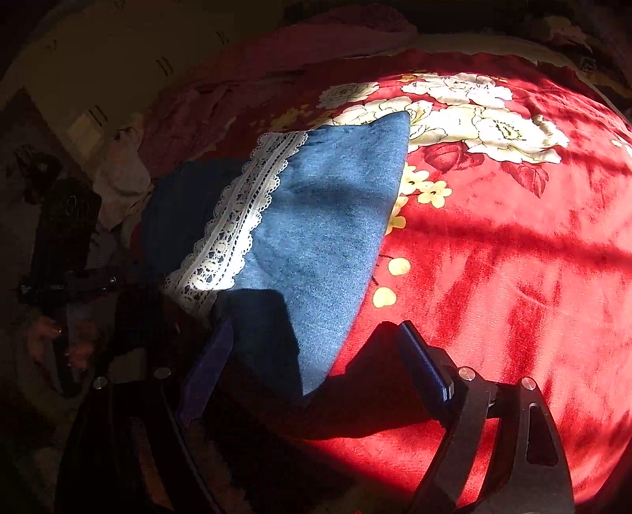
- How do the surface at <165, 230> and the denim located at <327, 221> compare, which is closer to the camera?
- The denim located at <327, 221>, by the look of it.
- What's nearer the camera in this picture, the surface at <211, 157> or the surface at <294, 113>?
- The surface at <294, 113> is in front.
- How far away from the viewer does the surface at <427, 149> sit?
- About 17.8 centimeters.
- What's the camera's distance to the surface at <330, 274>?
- I'd estimate 14.4 centimeters.
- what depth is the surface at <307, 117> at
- Roughly 33.4 centimeters.
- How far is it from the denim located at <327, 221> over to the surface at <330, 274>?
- I'd say 3.8 centimeters.
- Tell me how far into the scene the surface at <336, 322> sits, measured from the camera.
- 13.1 centimeters, roughly.
